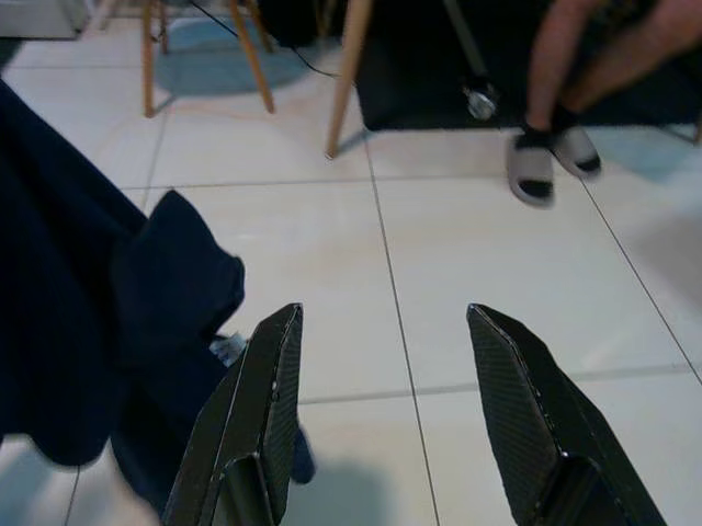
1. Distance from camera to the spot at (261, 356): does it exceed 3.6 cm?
yes
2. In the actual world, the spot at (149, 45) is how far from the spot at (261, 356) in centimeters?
roughly 123 cm
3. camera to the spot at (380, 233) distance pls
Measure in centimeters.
roughly 102 cm
